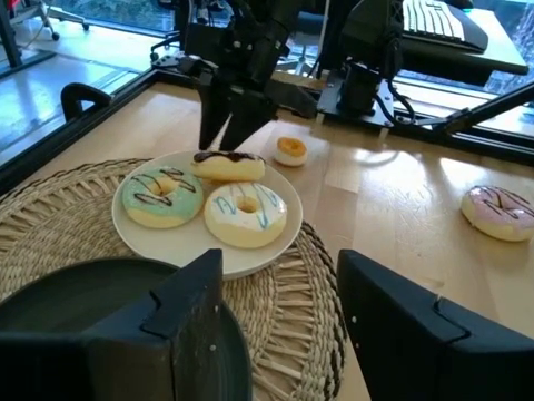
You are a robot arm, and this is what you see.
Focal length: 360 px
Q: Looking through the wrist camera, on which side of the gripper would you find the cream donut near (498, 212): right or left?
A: Right.
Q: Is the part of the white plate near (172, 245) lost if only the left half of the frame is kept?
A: No.
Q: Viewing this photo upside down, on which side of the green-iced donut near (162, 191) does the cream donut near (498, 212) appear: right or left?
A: Left.
